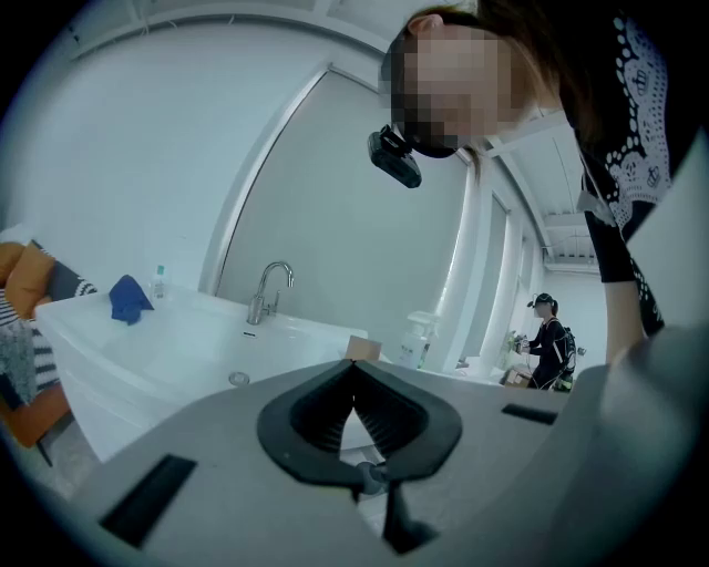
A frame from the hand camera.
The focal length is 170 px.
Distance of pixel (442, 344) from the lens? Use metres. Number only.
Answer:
1.260
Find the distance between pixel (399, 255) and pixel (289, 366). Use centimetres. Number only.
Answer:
92.0
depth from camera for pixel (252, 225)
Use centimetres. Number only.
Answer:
73.8
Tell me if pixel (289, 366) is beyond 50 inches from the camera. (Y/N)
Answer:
N
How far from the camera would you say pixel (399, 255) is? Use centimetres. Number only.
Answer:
110.9
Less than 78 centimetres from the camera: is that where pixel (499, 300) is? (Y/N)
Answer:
N
